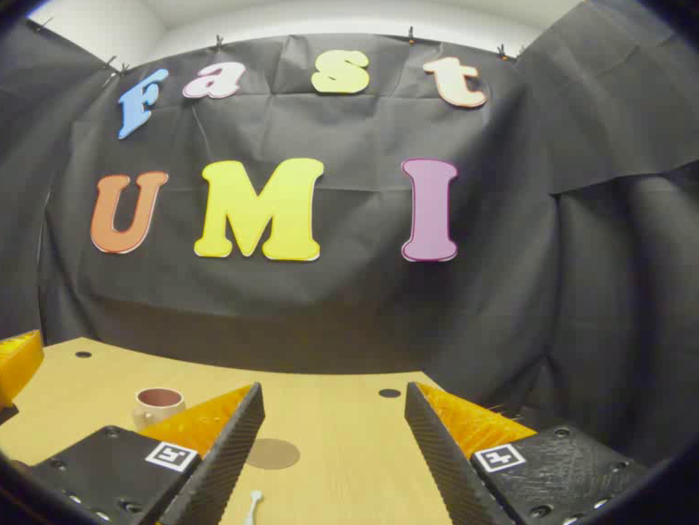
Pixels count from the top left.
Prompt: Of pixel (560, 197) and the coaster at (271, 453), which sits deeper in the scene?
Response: pixel (560, 197)

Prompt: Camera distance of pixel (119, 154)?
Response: 813 millimetres

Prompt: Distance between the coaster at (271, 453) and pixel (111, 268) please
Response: 863 millimetres

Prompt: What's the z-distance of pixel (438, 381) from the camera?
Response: 740 millimetres

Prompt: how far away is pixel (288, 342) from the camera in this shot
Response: 751 millimetres

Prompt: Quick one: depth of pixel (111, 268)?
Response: 756 millimetres

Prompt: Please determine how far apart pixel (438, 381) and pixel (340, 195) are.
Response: 649 millimetres

